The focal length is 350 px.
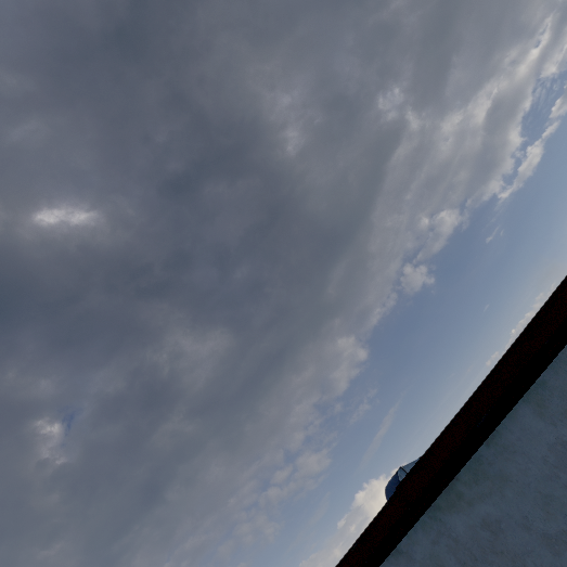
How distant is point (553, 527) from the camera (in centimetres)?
254

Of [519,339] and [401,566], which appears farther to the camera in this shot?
[401,566]

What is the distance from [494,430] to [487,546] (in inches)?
35.2

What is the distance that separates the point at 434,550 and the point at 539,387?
64.2 inches

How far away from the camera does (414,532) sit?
304cm

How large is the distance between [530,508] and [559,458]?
446 millimetres

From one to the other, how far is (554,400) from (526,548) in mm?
1113

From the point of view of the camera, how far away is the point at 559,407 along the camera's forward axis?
2.68m

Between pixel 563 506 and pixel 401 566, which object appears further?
pixel 401 566

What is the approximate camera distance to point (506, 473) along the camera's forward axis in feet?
9.08

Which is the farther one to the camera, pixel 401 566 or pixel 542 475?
pixel 401 566

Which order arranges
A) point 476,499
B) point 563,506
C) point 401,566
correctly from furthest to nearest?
point 401,566 > point 476,499 > point 563,506

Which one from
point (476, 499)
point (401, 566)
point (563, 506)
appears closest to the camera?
point (563, 506)

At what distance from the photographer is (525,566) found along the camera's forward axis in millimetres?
2577

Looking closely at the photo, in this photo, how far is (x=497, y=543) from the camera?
270 centimetres

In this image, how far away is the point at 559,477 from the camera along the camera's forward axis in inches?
102

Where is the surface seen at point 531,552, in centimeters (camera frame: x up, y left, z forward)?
(-200, -181, 258)

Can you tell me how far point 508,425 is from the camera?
2.83 meters

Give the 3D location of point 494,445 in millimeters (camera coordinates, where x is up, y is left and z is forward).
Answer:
(-1323, -1684, 2853)

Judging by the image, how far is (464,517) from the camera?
286cm

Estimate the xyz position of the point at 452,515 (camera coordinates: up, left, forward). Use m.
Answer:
(-1.97, -1.40, 2.91)

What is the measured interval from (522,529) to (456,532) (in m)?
0.48

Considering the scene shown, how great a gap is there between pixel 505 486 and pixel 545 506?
250 millimetres
